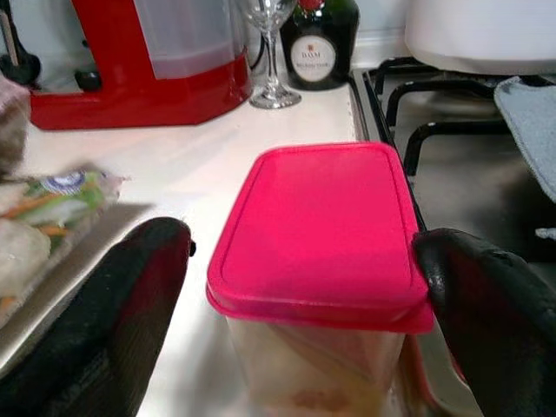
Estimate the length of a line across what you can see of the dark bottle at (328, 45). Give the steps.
True size ≈ 9.0 cm
Opposite edges: (282, 45), (354, 45)
Apparent size = 354 - 282 = 72 px
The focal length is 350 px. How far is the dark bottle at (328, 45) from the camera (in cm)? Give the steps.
Distance = focal length × true size / apparent size = 350 × 9.0 / 72 = 43.8 cm
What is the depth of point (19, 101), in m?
0.211
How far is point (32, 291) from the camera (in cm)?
17.4
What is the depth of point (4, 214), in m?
0.179
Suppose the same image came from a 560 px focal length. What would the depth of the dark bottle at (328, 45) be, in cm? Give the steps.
Distance = focal length × true size / apparent size = 560 × 9.0 / 72 = 70.0 cm
